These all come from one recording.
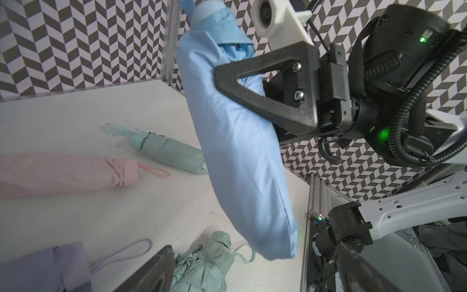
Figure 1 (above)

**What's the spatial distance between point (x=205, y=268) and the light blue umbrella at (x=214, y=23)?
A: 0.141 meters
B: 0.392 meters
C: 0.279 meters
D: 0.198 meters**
C

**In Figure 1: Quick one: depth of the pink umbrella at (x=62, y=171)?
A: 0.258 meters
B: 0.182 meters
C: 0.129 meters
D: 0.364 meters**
A

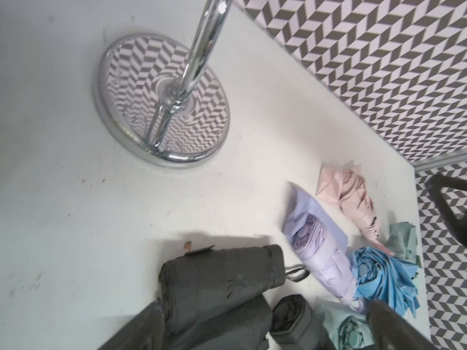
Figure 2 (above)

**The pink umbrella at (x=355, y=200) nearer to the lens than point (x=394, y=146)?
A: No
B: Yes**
B

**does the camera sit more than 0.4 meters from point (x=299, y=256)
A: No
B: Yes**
A

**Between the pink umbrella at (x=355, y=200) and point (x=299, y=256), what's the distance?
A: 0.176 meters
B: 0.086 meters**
A

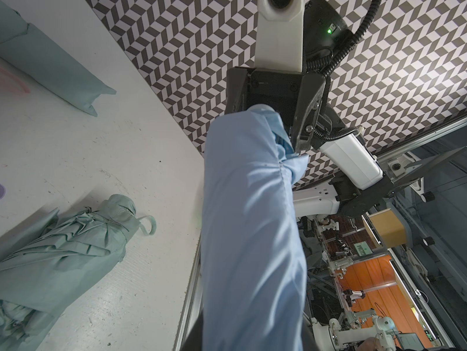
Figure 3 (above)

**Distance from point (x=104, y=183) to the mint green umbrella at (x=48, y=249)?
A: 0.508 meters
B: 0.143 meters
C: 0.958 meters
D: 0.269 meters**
B

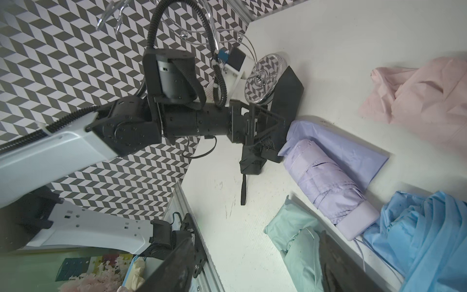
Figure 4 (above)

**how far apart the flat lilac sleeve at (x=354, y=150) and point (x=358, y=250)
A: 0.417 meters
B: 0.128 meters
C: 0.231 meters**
B

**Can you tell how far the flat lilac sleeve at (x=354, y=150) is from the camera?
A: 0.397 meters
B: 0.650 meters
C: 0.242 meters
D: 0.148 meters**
C

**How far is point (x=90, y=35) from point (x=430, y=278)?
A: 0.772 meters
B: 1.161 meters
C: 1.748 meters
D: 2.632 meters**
A

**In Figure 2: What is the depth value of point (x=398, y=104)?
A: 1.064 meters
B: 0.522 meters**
B

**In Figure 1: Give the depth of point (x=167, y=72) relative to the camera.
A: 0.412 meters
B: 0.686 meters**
B

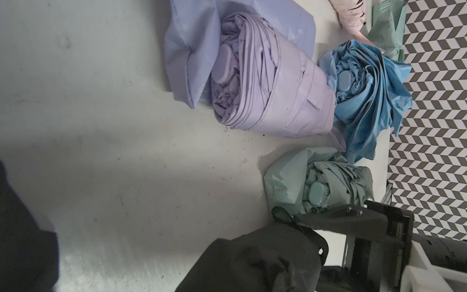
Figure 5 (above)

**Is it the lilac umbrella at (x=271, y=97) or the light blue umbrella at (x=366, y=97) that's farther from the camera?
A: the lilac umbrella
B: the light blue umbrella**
B

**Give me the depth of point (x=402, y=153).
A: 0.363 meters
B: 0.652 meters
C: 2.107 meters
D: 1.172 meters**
B

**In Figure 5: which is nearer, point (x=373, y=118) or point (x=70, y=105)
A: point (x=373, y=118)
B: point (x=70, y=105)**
B

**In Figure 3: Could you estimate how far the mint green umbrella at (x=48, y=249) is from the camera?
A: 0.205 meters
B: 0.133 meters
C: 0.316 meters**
A

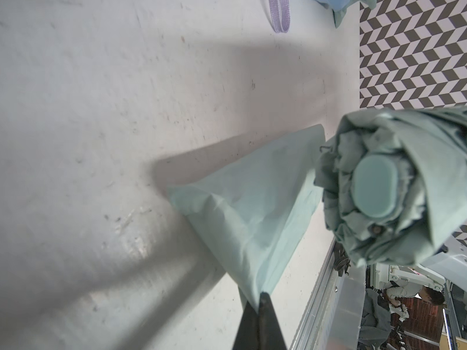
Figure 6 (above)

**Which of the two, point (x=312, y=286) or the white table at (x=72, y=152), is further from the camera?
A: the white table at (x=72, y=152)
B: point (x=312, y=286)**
B

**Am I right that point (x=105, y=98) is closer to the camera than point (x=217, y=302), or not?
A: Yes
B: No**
A

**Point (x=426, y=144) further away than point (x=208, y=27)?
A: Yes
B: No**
B

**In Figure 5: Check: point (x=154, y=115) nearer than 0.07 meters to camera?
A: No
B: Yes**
A

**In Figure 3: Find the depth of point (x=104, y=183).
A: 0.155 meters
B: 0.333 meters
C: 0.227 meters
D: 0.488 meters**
B

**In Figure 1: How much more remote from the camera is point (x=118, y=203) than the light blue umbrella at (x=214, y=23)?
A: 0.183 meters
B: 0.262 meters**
A

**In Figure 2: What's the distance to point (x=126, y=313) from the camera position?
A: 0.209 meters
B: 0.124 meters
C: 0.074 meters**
A

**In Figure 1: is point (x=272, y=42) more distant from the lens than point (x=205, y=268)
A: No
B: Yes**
A

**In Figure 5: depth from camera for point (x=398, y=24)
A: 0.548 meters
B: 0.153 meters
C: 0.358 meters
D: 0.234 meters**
C

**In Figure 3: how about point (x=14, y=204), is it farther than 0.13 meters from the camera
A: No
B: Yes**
B

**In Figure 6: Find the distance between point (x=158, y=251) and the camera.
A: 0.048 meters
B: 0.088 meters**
B

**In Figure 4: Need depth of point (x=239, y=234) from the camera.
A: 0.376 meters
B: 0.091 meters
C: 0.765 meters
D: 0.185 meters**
A

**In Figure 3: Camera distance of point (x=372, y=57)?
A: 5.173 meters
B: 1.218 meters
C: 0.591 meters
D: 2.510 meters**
C

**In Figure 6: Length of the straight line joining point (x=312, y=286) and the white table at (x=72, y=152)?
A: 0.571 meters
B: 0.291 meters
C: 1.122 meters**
B

